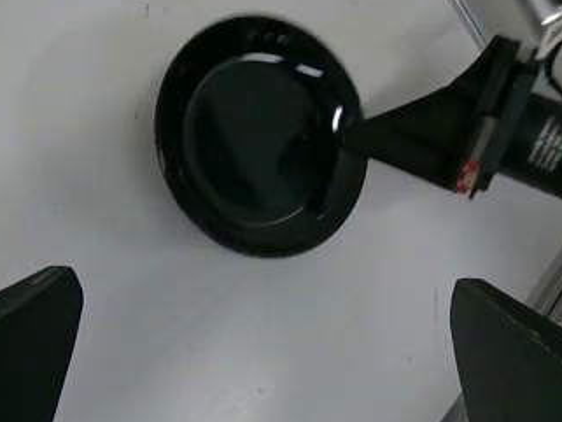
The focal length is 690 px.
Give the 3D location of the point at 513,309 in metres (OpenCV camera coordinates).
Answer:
(0.040, 0.017, 0.118)

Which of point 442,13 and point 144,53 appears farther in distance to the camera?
point 442,13

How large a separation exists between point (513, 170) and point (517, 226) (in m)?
0.259

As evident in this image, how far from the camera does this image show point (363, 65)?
59.3 centimetres

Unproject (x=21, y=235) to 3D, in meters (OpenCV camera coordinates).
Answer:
(-0.157, 0.015, 0.419)

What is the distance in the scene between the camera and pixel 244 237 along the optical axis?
1.391ft

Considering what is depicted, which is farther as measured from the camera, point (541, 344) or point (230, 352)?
point (230, 352)

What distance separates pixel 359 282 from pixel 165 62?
0.226 metres

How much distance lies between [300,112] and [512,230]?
0.301 meters

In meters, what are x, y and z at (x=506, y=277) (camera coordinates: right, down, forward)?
(0.211, 0.062, 0.640)

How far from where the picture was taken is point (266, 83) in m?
0.444

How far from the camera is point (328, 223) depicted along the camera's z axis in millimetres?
458

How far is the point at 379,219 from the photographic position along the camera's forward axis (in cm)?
57.0

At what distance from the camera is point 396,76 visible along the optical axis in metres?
0.613

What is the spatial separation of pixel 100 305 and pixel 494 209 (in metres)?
0.387

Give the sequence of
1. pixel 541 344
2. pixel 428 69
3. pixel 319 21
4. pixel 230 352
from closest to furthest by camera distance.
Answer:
pixel 541 344 → pixel 230 352 → pixel 319 21 → pixel 428 69

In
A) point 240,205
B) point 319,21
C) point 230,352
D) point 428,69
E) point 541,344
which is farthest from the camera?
point 428,69

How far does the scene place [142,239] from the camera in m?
0.459

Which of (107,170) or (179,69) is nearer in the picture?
(179,69)

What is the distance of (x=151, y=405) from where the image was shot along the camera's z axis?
44.2 cm

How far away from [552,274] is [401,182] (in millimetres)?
206

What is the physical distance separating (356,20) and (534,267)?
0.293 m

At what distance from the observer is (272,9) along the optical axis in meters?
0.551
